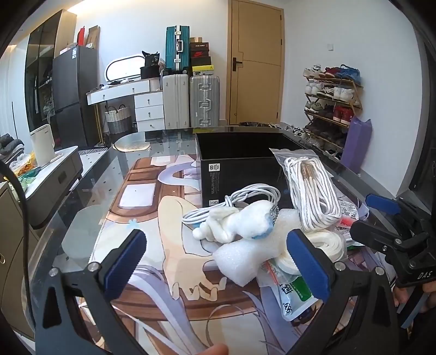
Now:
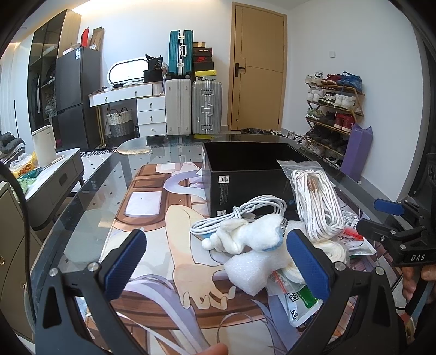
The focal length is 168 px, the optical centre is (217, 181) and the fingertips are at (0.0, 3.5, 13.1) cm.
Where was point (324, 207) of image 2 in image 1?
[319, 195]
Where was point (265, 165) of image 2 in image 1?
[258, 153]
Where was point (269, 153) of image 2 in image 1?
[262, 142]
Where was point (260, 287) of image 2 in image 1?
[249, 277]
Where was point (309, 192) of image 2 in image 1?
[303, 180]
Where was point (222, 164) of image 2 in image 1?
[213, 153]
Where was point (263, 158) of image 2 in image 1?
[255, 147]
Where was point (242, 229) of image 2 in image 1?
[232, 217]
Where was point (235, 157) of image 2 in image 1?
[229, 147]
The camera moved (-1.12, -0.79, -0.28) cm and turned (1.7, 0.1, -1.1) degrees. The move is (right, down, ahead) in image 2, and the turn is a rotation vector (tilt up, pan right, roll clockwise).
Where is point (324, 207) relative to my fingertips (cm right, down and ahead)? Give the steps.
Match in image 1: (319, 195)
Lens distortion: too large to triangulate
Depth by eye ≈ 17.1 cm
Right of the camera ≈ 13.0 cm
Down from the camera ≈ 3.1 cm
From the fingertips = (right, down, depth) − fingertips = (13.0, 3.1, 17.1) − (0.0, 3.5, 13.1) = (13.0, -0.4, 4.0) cm
Would the fingertips close on that exact spot? no
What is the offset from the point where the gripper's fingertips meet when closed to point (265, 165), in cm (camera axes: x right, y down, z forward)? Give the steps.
Match in image 1: (258, 153)
Lens distortion: small
Corrected for the turn = (258, 153) rotated by (-1.7, -0.1, 1.1) degrees = (258, 159)
Shift in x = 258 − 265 = -7 px, too small to triangulate
Depth by eye ≈ 33.3 cm
Right of the camera ≈ 10.0 cm
Down from the camera ≈ -3.4 cm
From the fingertips = (right, down, depth) − fingertips = (10.0, -3.4, 33.3) − (0.0, 3.5, 13.1) = (10.0, -6.9, 20.2) cm
Would the fingertips close on that exact spot? no
